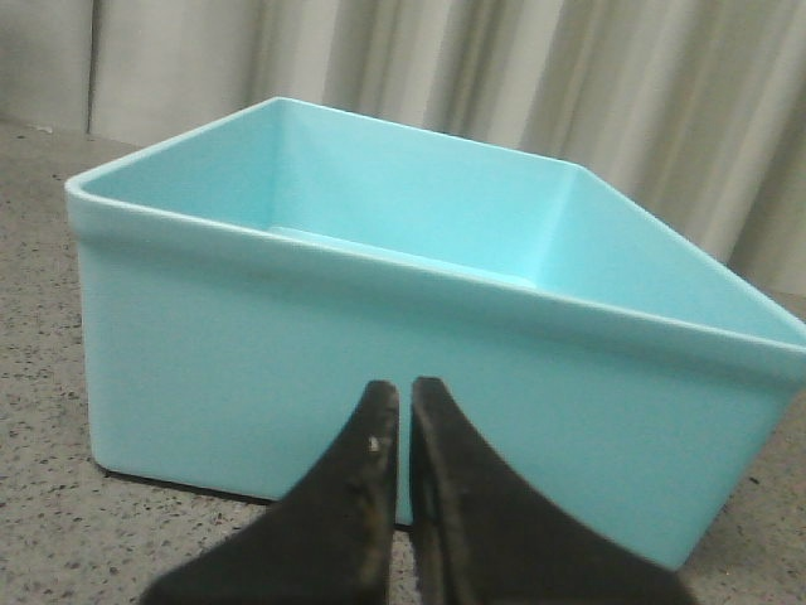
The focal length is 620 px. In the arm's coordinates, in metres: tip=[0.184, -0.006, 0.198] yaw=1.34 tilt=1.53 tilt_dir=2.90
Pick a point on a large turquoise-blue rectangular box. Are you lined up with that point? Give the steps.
Large turquoise-blue rectangular box: at (290, 252)
Where the gripper would land if lowered vertically: below the image
Error right in the image ~ -0.034 m
Error up in the image ~ 0.077 m
Image right, in the arm's axes = (cos(yaw), sin(yaw)) = (cos(1.34), sin(1.34)) = (0.229, 0.973)
Image up, in the arm's axes = (-sin(yaw), cos(yaw)) = (-0.973, 0.229)
Move = error right * image right + error up * image up = -0.034 * (0.229, 0.973) + 0.077 * (-0.973, 0.229) = (-0.083, -0.015) m
Goal = tip + move = (0.184, -0.006) + (-0.083, -0.015) = (0.101, -0.021) m
Length of the move = sqrt((-0.083)**2 + (-0.015)**2) = 0.084 m
Lined up (within 0.02 m)? 0.084 >= 0.02, so no
